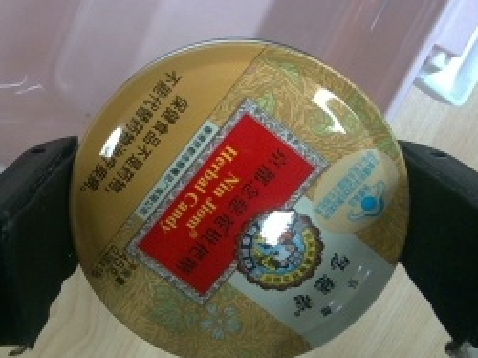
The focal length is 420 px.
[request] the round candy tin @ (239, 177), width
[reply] Approx. 66 millimeters.
